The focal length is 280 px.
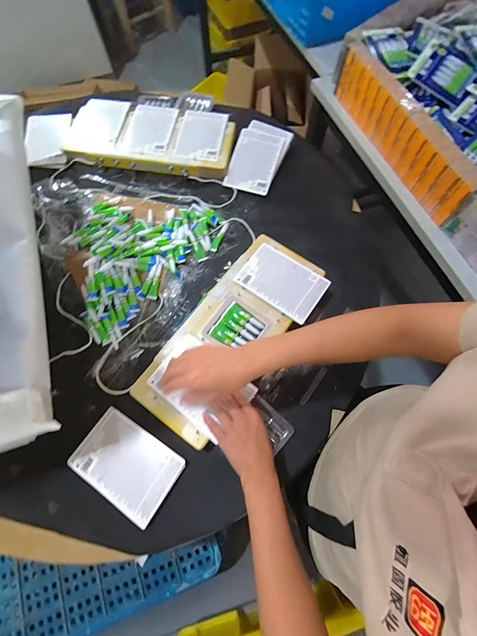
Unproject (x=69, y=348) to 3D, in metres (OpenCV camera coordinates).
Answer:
(-0.341, 0.061, 0.573)

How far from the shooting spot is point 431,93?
2.319ft

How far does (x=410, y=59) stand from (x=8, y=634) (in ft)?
5.621

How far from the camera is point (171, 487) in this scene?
0.484m

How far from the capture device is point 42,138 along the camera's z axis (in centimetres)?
77.8

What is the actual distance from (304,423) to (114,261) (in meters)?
0.528

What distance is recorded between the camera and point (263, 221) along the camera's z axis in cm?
67.5

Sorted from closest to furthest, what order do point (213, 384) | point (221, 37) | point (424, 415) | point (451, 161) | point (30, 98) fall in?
point (424, 415)
point (213, 384)
point (451, 161)
point (30, 98)
point (221, 37)

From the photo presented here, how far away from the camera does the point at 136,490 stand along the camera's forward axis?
482mm

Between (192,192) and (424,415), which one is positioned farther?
(192,192)

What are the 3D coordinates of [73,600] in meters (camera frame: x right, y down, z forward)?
(-0.408, 0.696, 0.700)

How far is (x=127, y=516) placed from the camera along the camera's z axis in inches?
18.49

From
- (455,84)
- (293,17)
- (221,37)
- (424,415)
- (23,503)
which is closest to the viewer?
(424,415)

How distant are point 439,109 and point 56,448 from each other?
1.147m

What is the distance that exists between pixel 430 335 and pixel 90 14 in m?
2.598

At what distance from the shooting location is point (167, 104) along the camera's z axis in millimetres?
829

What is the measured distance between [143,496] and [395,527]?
0.398 meters

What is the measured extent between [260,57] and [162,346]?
1.628m

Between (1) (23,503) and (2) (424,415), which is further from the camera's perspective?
(1) (23,503)

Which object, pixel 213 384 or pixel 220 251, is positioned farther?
pixel 220 251

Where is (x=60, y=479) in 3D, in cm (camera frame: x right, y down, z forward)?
(-30.7, 27.9, 49.2)

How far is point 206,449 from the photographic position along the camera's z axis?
516mm

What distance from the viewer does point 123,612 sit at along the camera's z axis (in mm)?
689
